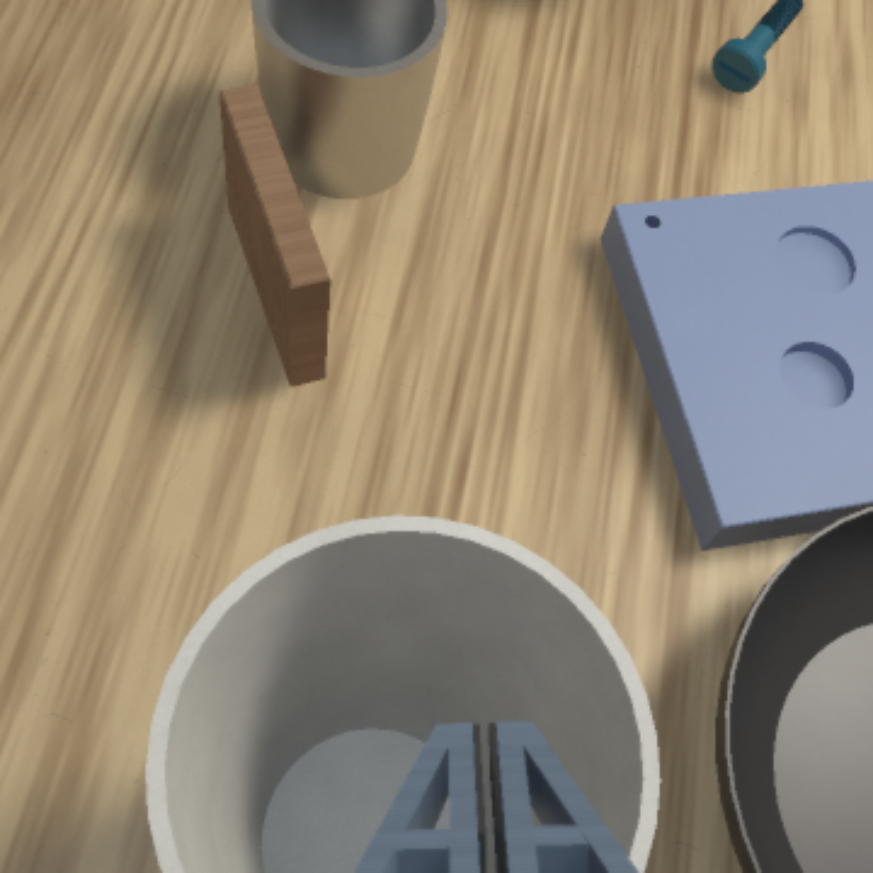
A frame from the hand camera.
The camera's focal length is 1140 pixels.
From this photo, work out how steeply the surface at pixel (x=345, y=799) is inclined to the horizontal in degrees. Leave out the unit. 0
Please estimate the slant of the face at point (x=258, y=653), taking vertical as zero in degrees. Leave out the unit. 7
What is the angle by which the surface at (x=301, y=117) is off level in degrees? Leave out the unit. 86
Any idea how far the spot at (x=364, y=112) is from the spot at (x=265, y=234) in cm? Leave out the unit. 5
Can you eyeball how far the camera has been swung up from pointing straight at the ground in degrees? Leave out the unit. 28
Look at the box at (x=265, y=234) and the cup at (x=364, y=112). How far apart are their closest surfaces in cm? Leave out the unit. 1
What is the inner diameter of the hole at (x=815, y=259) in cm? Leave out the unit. 3
